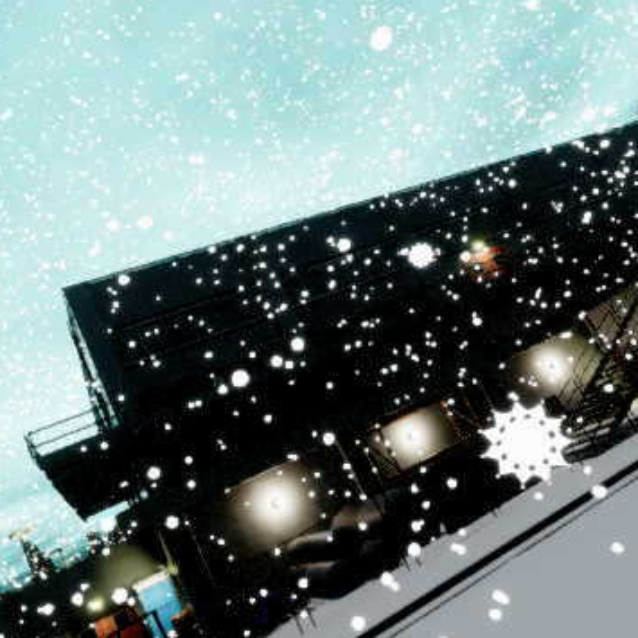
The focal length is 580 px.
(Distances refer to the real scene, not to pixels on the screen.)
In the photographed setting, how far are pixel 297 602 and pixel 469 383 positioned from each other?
14365 mm

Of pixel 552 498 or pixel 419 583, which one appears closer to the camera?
pixel 419 583

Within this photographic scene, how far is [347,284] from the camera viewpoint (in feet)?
93.1

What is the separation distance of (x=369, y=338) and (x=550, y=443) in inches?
888

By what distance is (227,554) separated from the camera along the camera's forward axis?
846 inches

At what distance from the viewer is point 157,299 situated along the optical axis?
2378cm

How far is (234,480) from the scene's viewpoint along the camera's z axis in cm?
2144

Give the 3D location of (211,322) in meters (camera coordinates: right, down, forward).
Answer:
(-4.88, 0.21, 25.46)

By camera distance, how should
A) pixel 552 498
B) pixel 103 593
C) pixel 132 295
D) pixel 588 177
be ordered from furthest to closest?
pixel 588 177 > pixel 103 593 > pixel 132 295 > pixel 552 498

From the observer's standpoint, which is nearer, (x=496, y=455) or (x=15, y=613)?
(x=496, y=455)

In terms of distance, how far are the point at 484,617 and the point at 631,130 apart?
3894 centimetres

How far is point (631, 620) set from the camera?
7.10m

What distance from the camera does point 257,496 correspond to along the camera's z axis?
2275 centimetres

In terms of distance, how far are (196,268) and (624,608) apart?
2190 cm

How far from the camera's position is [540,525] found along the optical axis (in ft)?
43.4

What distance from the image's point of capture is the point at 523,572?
11.0 metres

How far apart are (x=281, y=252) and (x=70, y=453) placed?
13716mm

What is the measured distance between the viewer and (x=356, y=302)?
27.9 m

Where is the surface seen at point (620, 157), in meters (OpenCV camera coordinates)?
(19.06, -10.16, 38.23)

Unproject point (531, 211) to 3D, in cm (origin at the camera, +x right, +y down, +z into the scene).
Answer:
(1188, -600, 3359)

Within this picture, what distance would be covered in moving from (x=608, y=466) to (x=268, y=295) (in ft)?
51.4

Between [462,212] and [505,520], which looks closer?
[505,520]

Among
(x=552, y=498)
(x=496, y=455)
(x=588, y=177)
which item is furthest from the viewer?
(x=588, y=177)
